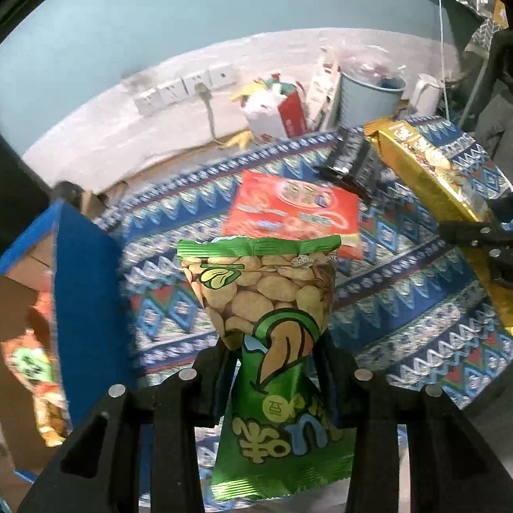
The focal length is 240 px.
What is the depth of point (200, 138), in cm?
79.9
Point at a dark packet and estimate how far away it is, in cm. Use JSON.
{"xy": [354, 162], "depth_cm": 26.6}
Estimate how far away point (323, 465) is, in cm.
6.7
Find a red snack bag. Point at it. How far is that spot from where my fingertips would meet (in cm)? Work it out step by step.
Where the fingertips would meet: at (273, 329), depth ~ 13.1 cm
Red snack bag: at (295, 213), depth ~ 24.7 cm
Forward = object depth - fingertip depth = 24.7 - 13.1 = 11.6 cm
Right of the fingertips ~ 2.3 cm
Down from the fingertips ~ -8.9 cm
Total distance = sqrt(forward**2 + right**2 + down**2) = sqrt(11.6**2 + 2.3**2 + (-8.9)**2) = 14.8 cm
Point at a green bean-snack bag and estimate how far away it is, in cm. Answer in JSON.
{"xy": [271, 316], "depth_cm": 8.3}
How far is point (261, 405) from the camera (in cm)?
7.3
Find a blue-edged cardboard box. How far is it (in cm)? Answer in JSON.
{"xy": [78, 276], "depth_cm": 18.1}
